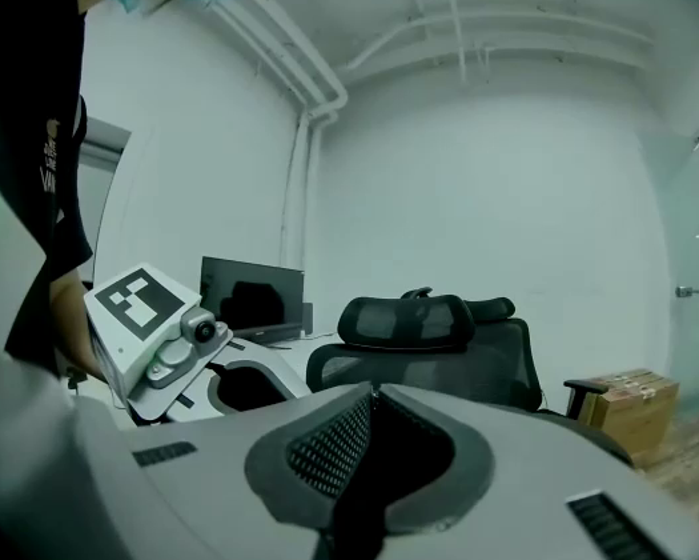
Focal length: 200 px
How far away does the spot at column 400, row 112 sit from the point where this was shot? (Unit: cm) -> 163.5 centimetres
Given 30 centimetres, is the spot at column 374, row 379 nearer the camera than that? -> no
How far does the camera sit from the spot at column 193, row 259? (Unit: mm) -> 974 millimetres
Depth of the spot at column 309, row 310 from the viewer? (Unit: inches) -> 61.3 inches
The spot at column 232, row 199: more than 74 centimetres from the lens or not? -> yes
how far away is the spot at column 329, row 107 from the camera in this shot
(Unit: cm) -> 157.0 centimetres
